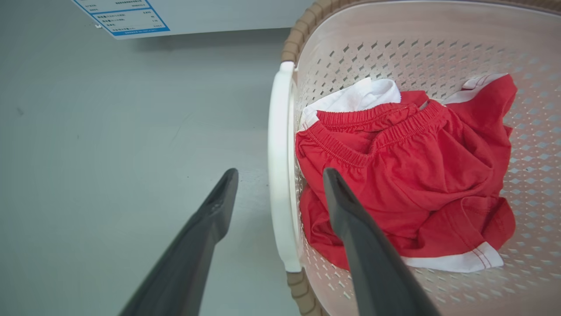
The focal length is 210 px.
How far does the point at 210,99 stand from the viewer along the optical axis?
280mm

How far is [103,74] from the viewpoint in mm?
276

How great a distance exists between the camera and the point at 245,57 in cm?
28.6

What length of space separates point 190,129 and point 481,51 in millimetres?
319

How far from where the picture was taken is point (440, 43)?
0.181 metres

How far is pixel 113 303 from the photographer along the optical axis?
0.252 metres

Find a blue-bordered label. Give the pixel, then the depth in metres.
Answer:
[120, 15], 0.209 metres

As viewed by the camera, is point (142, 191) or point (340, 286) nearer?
point (340, 286)

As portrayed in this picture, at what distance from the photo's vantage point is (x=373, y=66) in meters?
0.207

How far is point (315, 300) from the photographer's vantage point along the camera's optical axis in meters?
0.118

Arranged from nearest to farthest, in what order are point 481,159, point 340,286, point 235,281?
point 340,286 < point 481,159 < point 235,281

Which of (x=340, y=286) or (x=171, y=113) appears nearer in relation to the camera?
(x=340, y=286)

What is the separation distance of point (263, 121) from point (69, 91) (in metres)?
0.266

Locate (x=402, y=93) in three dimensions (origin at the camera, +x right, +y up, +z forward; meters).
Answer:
(0.138, 0.086, 0.241)

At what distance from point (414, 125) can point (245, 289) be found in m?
0.263

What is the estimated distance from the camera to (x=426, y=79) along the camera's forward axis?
8.83 inches

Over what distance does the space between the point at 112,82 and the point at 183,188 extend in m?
0.175

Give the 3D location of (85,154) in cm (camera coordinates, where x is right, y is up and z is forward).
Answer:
(-25.4, 1.9, 26.6)
